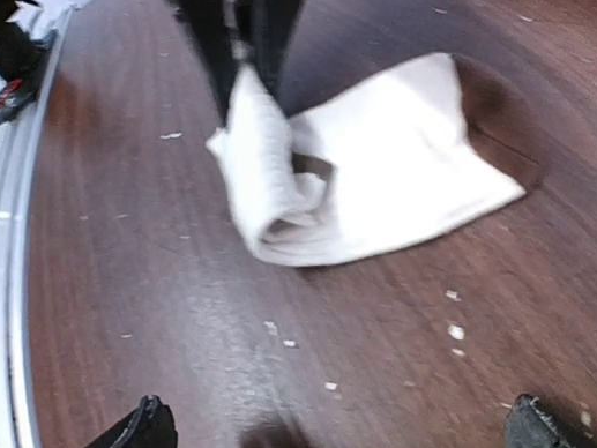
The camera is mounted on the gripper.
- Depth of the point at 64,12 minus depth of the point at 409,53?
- 34.7 centimeters
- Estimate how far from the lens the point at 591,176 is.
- 11.3 centimeters
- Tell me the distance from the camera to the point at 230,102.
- 15.1 centimeters
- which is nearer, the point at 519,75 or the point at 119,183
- the point at 519,75
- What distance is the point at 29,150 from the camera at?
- 28.6 centimeters
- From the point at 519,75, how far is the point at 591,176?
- 6.0 centimeters
